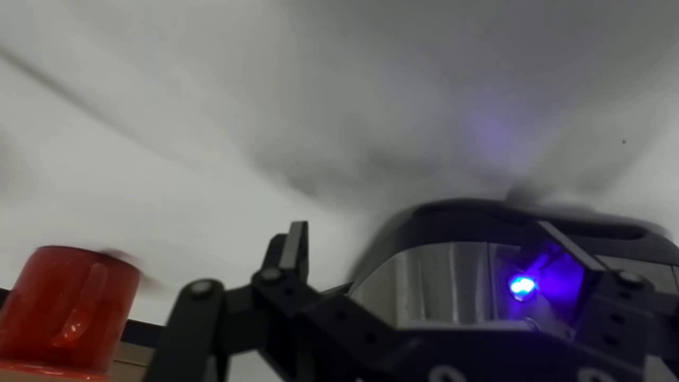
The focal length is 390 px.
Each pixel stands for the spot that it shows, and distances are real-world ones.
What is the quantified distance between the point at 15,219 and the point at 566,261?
29.8 centimetres

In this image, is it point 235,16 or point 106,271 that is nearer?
point 235,16

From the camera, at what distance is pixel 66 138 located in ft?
0.535

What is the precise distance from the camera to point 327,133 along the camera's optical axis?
14.5 centimetres

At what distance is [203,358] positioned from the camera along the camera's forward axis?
0.277 ft

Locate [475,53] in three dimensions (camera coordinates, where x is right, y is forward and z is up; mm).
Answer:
(37, 109, 39)

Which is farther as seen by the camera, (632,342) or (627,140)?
(627,140)

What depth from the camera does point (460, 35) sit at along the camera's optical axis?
0.344 ft

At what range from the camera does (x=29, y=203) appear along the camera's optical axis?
22.0 cm

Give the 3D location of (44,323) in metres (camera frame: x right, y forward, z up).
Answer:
(-0.189, 0.248, -0.083)

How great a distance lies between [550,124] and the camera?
0.130 m

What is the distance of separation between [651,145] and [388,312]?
0.111 meters

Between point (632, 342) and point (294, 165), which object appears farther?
point (294, 165)

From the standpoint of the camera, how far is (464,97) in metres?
0.123

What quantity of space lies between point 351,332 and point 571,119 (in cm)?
10.0

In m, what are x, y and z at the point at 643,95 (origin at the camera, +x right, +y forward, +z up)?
(0.090, 0.116, 0.029)

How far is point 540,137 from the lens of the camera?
0.445 ft

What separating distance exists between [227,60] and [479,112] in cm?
8.2

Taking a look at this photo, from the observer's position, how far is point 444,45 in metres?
0.108

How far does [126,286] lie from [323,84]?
0.807 feet

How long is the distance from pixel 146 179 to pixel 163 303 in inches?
9.63

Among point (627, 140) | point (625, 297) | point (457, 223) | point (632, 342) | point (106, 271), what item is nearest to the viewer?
point (632, 342)

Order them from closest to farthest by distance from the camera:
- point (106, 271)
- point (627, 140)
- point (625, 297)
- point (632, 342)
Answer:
point (632, 342) → point (625, 297) → point (627, 140) → point (106, 271)
